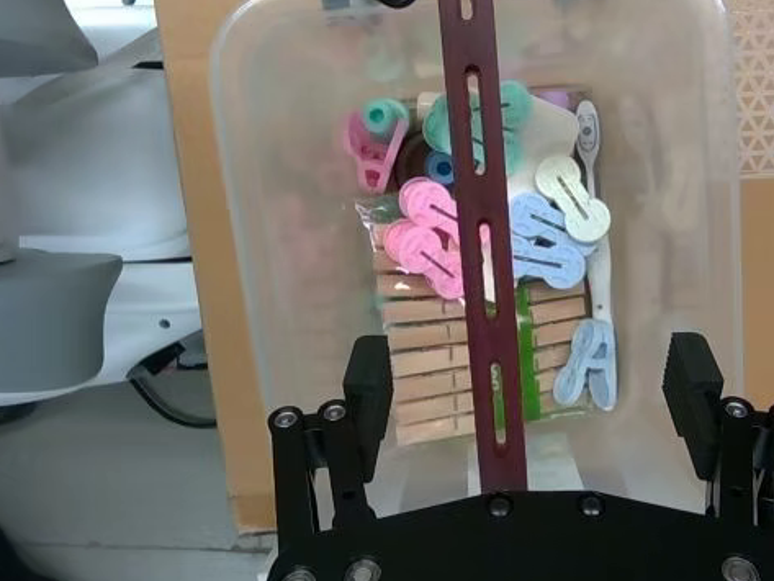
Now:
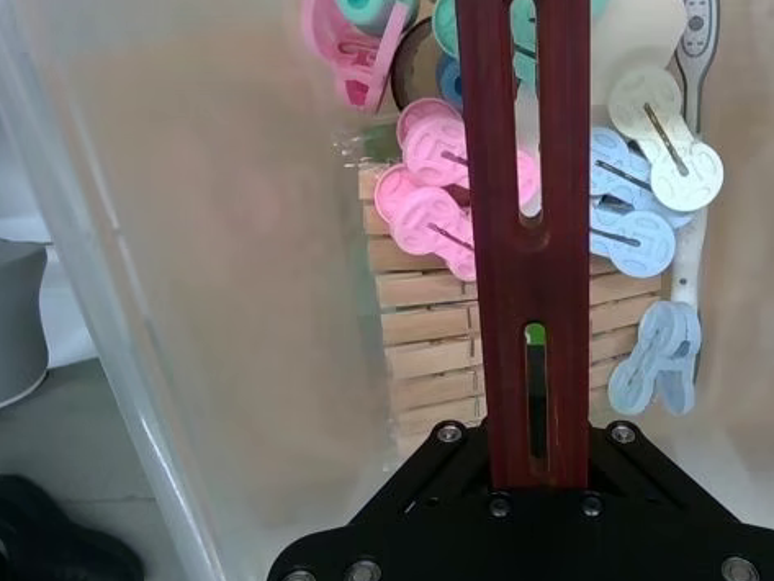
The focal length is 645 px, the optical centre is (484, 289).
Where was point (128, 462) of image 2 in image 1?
[98, 505]
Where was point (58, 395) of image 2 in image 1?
[37, 429]
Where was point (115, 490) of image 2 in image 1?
[78, 534]
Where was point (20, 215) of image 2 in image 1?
[84, 235]
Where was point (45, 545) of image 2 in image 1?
out of view
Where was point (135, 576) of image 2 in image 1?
out of view
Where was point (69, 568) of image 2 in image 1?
out of view
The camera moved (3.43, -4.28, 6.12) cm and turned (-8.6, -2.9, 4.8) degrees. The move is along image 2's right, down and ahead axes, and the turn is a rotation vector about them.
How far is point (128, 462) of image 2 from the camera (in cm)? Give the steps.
Match in image 1: (98, 505)
Lens distortion: small
With the camera's turn undone = (98, 505) rotated by (8.6, 2.9, -4.8) degrees = (169, 425)
Shift in x = 169 - 128 = 41 px
Pixels from centre = 169 - 484 = -315 px
Depth = (focal length × move right - pixels from centre × move ahead) / shift = (645 × 3.43 - (-315) × 6.12) / 41 = (2212.35 - (-1927.8)) / 41 = 4140.15 / 41 = 101.0 cm
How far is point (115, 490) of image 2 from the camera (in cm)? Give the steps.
Match in image 1: (78, 534)
Lens distortion: small
With the camera's turn undone = (78, 534) rotated by (8.6, 2.9, -4.8) degrees = (156, 452)
Shift in x = 156 - 115 = 41 px
Pixels from centre = 156 - 484 = -328 px
Depth = (focal length × move right - pixels from centre × move ahead) / shift = (645 × 3.43 - (-328) × 6.12) / 41 = (2212.35 - (-2007.36)) / 41 = 4219.71 / 41 = 102.9 cm
